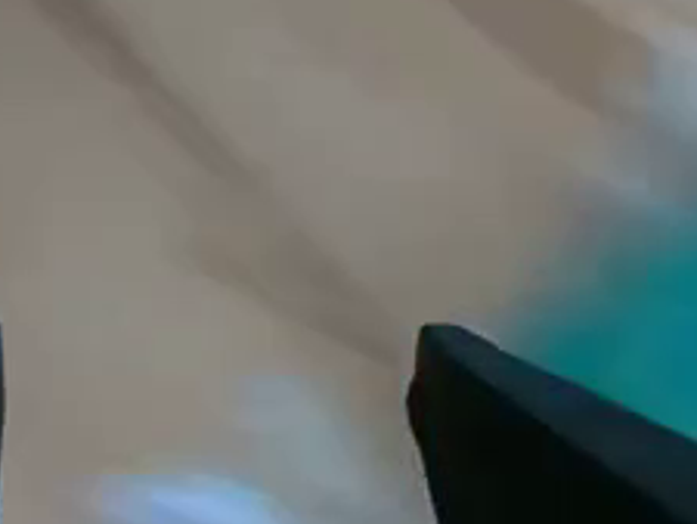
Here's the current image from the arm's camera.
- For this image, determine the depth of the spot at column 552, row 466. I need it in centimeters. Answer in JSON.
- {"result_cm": 8}
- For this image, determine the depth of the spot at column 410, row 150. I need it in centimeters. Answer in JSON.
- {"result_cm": 28}
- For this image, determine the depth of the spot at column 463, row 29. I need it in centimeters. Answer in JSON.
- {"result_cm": 30}
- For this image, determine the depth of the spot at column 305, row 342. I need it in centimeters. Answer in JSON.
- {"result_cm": 25}
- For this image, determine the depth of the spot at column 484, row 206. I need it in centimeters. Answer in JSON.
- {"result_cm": 27}
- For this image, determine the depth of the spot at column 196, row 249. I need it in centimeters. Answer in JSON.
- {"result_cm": 26}
